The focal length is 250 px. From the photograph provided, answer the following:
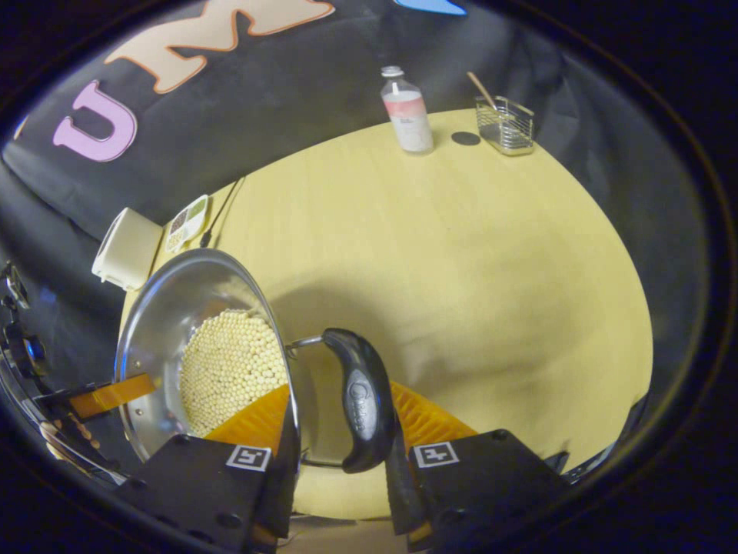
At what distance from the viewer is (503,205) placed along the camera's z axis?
299 mm

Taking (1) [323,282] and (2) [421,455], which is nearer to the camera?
(2) [421,455]

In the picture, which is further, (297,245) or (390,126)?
(390,126)

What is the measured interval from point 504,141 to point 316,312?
425mm

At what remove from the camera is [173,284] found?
19.0 cm

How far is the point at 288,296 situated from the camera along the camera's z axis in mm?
330

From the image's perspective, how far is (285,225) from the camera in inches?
15.63

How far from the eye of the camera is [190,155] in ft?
1.30

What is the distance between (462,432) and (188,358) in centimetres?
27.3

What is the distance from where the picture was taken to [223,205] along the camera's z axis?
491 millimetres

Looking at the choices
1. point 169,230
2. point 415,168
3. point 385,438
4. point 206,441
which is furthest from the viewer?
point 169,230

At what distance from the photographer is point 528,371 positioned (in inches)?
8.13

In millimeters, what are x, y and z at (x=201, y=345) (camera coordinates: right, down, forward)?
(-173, 82, 205)

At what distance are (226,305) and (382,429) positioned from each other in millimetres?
193

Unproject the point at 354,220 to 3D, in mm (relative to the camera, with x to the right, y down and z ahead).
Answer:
(-21, -95, 357)

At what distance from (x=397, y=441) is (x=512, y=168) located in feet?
1.41

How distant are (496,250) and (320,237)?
0.25 meters

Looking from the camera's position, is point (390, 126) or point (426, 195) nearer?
point (426, 195)

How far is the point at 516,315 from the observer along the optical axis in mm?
237

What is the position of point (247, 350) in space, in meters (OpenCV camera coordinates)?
(-0.105, 0.073, 0.187)

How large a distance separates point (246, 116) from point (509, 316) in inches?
23.69

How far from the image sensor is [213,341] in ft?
0.66

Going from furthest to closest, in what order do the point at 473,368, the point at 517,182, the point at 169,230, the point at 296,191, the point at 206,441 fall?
the point at 169,230, the point at 296,191, the point at 517,182, the point at 473,368, the point at 206,441
